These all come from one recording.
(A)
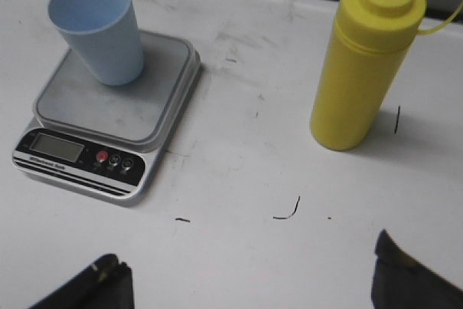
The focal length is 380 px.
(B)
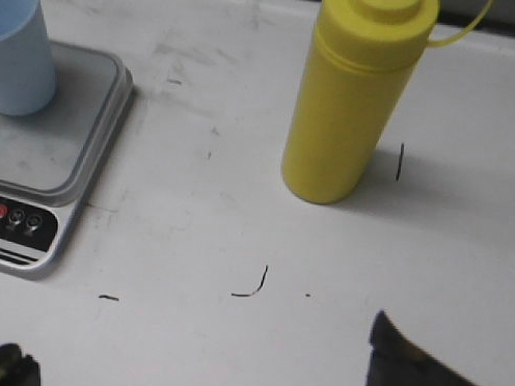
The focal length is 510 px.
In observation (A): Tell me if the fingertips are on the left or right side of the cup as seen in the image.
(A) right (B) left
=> (A)
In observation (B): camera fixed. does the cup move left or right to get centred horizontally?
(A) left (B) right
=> (B)
